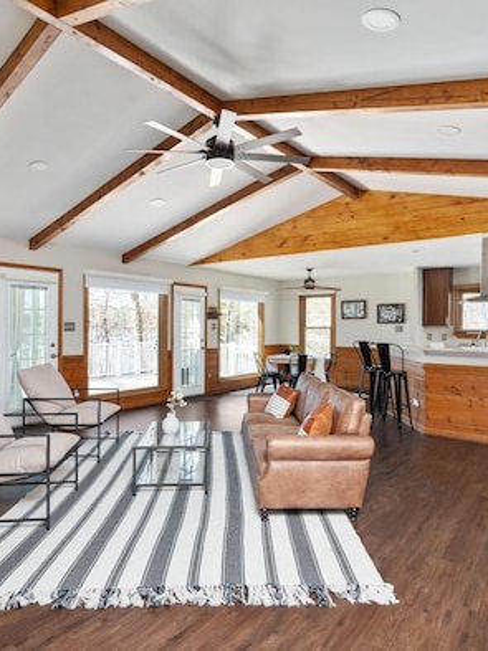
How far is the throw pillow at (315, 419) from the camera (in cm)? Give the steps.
Endpoints: (300, 426), (332, 426)
True size ≈ 22.7 cm
Apparent size = 332 - 300 = 32 px
Focal length ≈ 490 px
Depth = focal length · true size / apparent size = 490 · 22.7 / 32 = 347.6 cm
